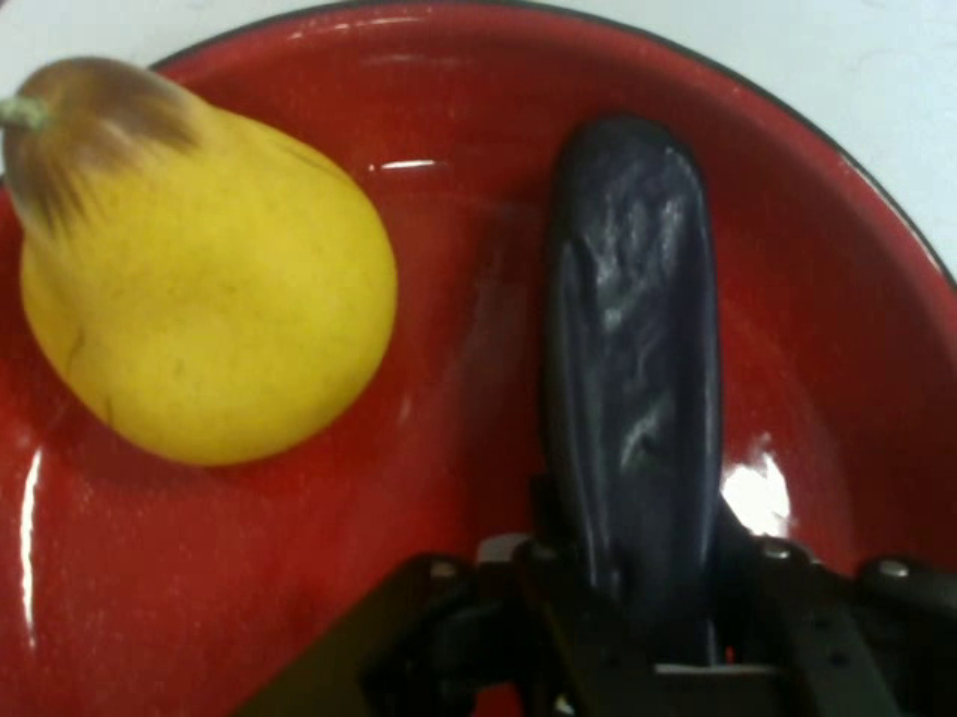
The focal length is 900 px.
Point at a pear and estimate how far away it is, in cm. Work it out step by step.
Pixel: (211, 280)
Opposite edges: (12, 197), (377, 368)
Span in the image = sqrt((377 - 12)**2 + (368 - 197)**2) = 403 px
Actual span ~ 7.5 cm
Depth = focal length * actual span / span in the image = 900 * 7.5 / 403 = 16.7 cm
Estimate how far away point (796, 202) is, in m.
0.20
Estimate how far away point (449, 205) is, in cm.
22.9
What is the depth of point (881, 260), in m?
0.20
